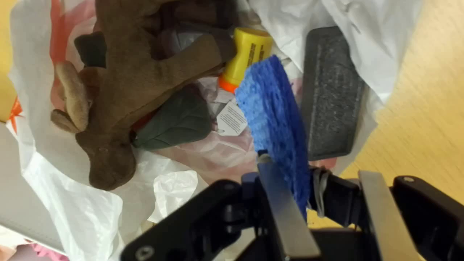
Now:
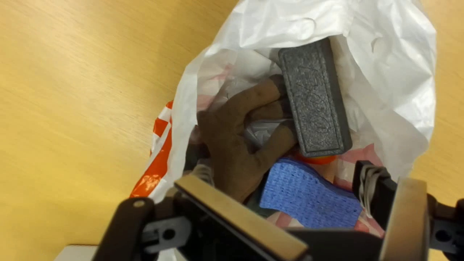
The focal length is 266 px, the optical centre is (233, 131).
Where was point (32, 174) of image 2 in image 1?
out of view
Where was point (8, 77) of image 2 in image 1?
out of view
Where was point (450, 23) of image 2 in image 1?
out of view
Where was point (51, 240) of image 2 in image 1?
out of view
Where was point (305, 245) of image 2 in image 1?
on the gripper
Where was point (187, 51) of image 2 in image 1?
out of view
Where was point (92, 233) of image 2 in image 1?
[3, 107]
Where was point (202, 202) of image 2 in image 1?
on the gripper
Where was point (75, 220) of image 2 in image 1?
out of view
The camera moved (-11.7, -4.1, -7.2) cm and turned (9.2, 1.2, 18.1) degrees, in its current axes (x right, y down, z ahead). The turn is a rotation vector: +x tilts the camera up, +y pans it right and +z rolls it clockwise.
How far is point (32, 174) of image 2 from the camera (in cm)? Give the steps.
In image 1: out of view, so can't triangulate
Estimated depth ≈ 45.5 cm
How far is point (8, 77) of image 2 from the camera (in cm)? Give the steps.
In image 1: out of view, so can't triangulate
Estimated depth ≈ 37.3 cm
